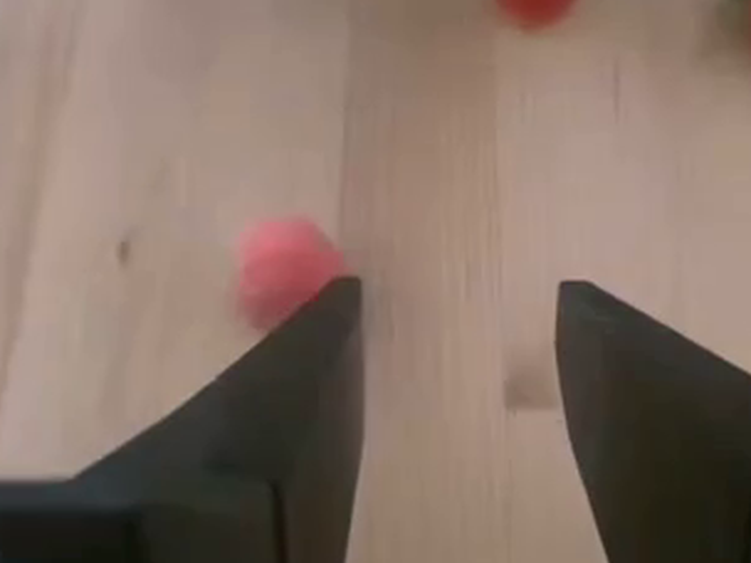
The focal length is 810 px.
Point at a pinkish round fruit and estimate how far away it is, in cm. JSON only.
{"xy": [287, 265], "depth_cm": 22.0}
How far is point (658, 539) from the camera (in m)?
0.075
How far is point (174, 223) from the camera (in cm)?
24.0
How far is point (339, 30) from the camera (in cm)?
26.1
